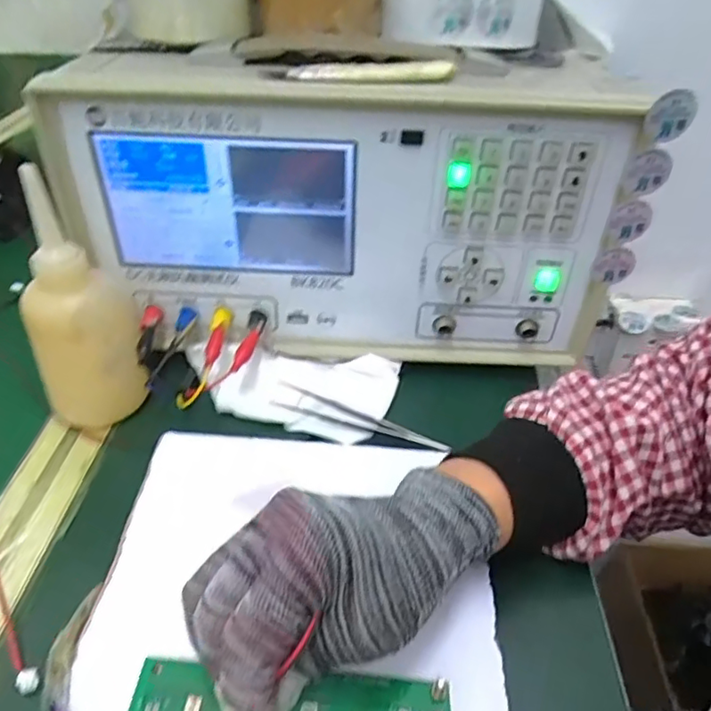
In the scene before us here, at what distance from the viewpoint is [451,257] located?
1.255ft

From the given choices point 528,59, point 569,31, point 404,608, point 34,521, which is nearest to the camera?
point 404,608

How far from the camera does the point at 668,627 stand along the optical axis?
869mm

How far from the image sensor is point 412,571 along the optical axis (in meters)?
0.24

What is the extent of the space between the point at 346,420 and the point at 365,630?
176mm

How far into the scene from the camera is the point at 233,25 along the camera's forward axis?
1.277ft

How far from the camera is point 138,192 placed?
0.36 m

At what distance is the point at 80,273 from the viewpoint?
33.8cm

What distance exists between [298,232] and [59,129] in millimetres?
150

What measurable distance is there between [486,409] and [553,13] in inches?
11.83

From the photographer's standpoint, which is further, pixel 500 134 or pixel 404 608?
pixel 500 134

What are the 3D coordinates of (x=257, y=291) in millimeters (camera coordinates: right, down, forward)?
(-68, -44, 406)

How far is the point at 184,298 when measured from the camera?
410 mm

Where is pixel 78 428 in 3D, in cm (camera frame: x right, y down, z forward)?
(-18.4, 4.8, 38.6)

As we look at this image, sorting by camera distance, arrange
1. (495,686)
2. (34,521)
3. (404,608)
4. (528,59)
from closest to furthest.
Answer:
(404,608), (495,686), (34,521), (528,59)

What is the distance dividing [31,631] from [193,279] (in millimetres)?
226

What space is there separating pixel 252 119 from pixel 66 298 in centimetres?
14.9

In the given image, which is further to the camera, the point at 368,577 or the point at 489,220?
the point at 489,220

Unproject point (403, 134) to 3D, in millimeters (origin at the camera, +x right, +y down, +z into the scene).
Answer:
(27, -127, 333)

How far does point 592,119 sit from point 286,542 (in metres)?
0.28

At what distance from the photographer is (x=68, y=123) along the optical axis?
1.101ft

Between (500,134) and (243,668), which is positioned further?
(500,134)

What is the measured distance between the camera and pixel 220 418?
1.307ft
